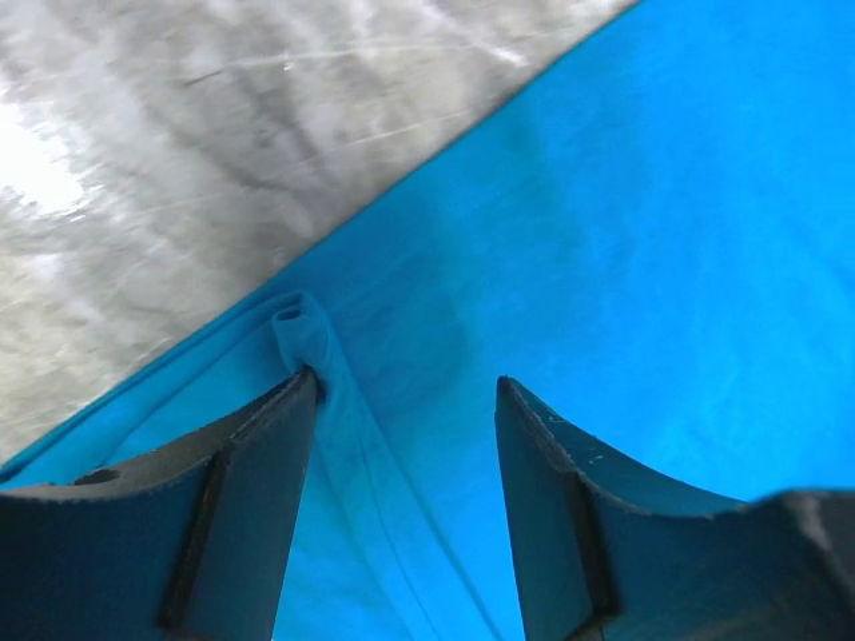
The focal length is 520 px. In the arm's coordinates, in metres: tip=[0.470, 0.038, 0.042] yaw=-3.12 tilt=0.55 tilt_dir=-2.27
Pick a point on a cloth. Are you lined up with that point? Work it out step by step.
Cloth: pixel (631, 246)
Going straight down, the gripper lands at: (378, 343)
Offset right in the image ~ 0.093 m
Offset up in the image ~ 0.024 m
Image right, in the arm's axes = (cos(yaw), sin(yaw)) = (cos(-3.12), sin(-3.12)) = (-1.000, -0.022)
Image up, in the arm's axes = (-sin(yaw), cos(yaw)) = (0.022, -1.000)
Move = offset right * image right + offset up * image up = 0.093 * (-1.000, -0.022) + 0.024 * (0.022, -1.000) = (-0.092, -0.026) m
Goal = tip + move = (0.470, 0.038) + (-0.092, -0.026) = (0.378, 0.012) m
Distance to move = sqrt((-0.092)**2 + (-0.026)**2) = 0.096 m
Lined up (within 0.02 m)? 0.096 >= 0.02, so no
